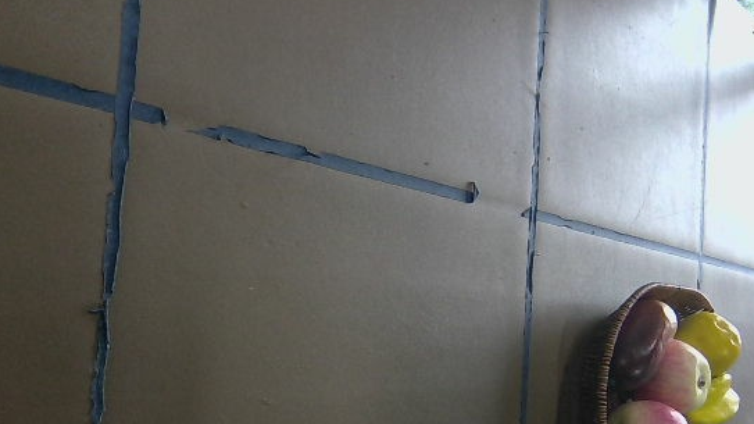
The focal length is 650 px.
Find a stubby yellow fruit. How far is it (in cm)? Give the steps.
Pixel: (707, 331)
Endpoints: (689, 315), (735, 362)
Apparent size = √((735 − 689)² + (362 − 315)²) = 66 px
Real size ≈ 7.1 cm
Distance = focal length × real size / apparent size = 650 × 7.1 / 66 = 69.9 cm
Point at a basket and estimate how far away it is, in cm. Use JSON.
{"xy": [600, 398], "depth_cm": 61.4}
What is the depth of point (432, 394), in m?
0.516
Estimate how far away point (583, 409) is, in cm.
65.1
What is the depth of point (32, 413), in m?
0.321
